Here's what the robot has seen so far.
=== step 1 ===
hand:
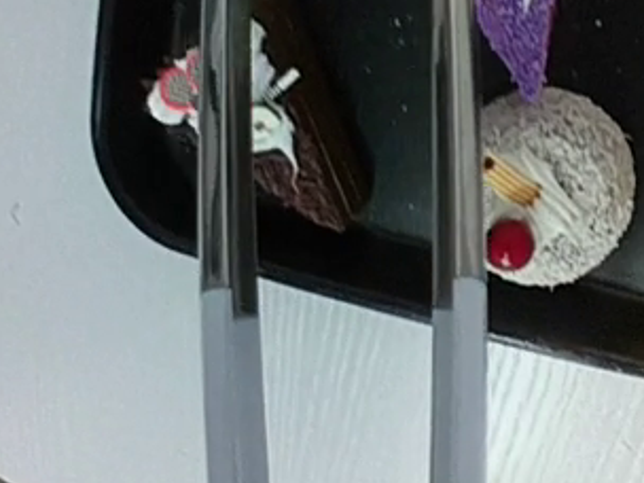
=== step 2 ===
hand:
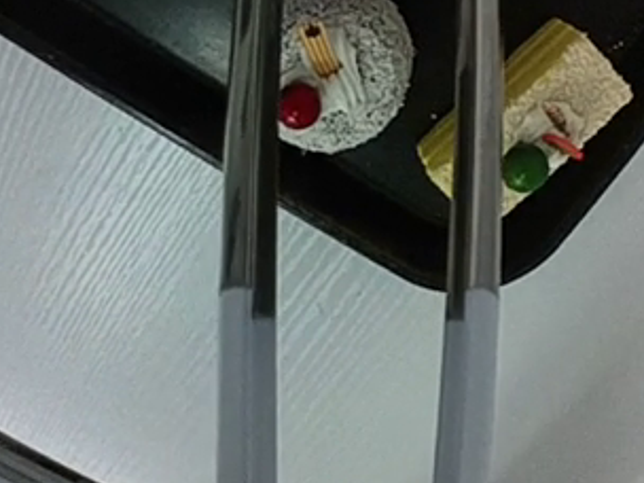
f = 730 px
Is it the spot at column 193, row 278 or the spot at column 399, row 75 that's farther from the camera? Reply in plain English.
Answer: It would be the spot at column 193, row 278.
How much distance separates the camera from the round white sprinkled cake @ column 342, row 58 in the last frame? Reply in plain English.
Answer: I'd say 7.9 in.
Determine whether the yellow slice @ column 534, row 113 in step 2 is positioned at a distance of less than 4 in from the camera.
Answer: no
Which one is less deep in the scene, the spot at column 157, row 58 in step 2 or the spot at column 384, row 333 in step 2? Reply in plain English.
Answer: The spot at column 157, row 58 in step 2, it seems.
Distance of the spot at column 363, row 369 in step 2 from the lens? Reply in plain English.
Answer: 11.4 in, roughly.
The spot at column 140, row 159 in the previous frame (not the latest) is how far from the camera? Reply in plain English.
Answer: It's roughly 9.4 in from the lens.
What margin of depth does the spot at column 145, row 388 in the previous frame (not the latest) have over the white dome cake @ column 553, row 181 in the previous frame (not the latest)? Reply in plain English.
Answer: Estimated 4.5 in.
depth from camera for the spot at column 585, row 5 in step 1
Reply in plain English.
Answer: Estimated at 7.4 in.
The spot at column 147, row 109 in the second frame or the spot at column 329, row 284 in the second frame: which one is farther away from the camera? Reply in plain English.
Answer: The spot at column 329, row 284 in the second frame is further.
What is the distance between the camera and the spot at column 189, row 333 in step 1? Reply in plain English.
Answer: The depth is 10.8 in.
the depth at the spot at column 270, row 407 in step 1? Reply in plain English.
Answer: I'd estimate 10.7 in.
